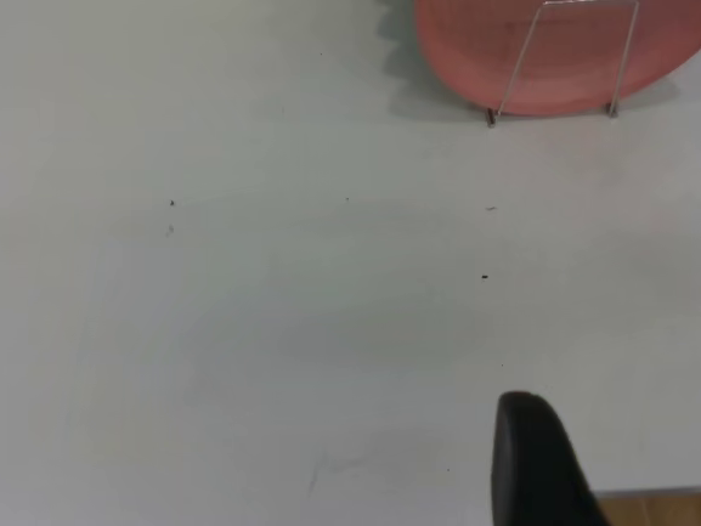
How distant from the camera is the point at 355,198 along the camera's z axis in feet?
1.637

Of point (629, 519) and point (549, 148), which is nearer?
point (629, 519)

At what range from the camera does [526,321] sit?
45.0 cm

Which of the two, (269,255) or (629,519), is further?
(269,255)

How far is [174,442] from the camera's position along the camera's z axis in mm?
427

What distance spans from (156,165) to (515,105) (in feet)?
0.824

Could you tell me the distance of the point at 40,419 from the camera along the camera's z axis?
17.27 inches

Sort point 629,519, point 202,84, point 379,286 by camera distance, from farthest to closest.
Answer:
point 202,84, point 379,286, point 629,519

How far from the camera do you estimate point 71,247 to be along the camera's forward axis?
19.41 inches

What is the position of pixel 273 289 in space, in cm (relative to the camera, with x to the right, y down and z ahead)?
(-4.8, 1.7, 47.0)

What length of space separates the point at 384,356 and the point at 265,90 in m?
0.225

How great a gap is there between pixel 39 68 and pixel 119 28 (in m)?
0.068

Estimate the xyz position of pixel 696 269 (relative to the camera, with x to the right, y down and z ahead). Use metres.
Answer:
(0.212, 0.004, 0.460)

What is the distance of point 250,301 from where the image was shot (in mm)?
467

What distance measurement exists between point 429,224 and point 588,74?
0.485 ft

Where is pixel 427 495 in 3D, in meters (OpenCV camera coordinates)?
(0.042, 0.127, 0.405)

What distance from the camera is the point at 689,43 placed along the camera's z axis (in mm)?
480

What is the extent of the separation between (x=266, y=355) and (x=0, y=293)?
0.589 ft

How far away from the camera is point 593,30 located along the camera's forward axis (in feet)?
1.587

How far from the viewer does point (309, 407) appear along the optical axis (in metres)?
0.432

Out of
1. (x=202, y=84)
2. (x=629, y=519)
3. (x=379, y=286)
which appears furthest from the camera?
(x=202, y=84)

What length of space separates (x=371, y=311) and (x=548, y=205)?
0.451 ft

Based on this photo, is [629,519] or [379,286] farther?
[379,286]
